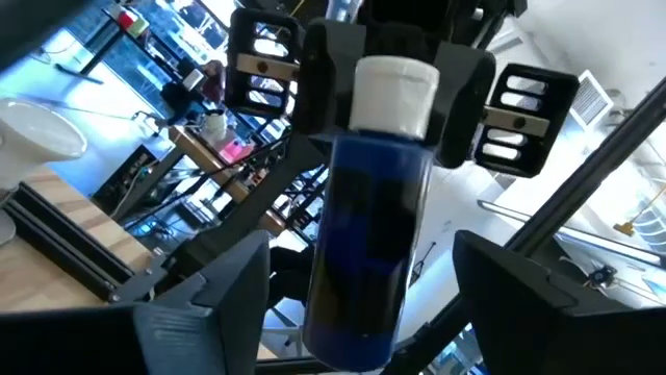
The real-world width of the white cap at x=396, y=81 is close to 2.4 cm.
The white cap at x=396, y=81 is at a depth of 9.9 cm.
